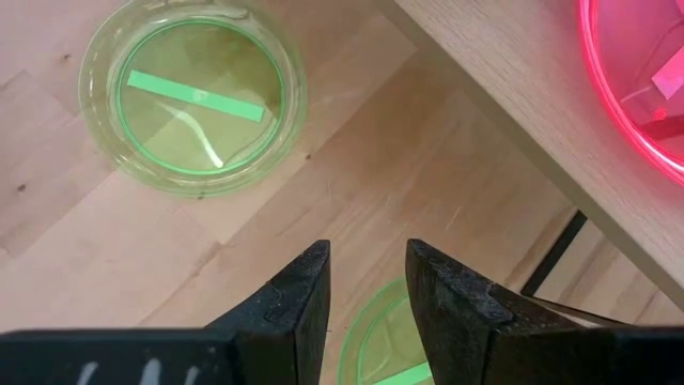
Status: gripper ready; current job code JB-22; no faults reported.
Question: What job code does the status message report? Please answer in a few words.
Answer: The job code is JB-22.

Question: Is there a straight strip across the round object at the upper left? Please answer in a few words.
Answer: Yes, there is a strip.

Question: What is the distance that the fingertips are from the neon green plate at pixel (x=387, y=341) in mm? Format: JSON
Answer: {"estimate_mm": 186}

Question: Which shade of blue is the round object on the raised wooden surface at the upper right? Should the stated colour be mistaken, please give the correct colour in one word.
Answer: Pink

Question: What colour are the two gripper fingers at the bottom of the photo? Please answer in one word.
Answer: Black

